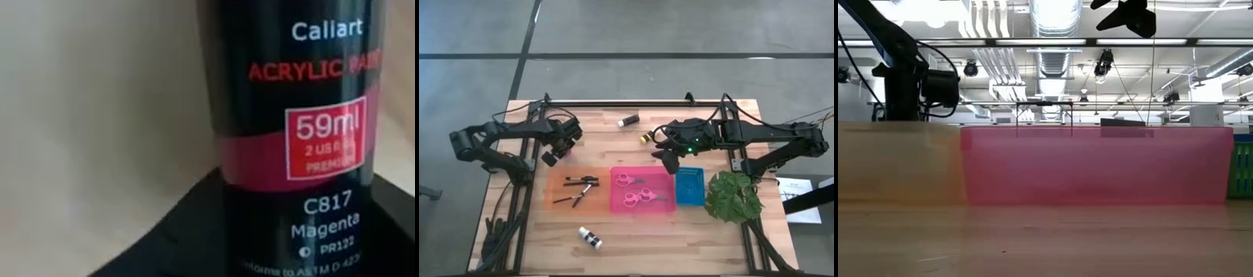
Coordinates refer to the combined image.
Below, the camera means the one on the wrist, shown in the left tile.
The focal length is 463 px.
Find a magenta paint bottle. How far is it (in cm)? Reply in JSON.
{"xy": [291, 84], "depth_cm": 7.1}
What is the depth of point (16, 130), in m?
0.104
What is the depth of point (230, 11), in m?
0.071
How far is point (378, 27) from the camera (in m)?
0.077
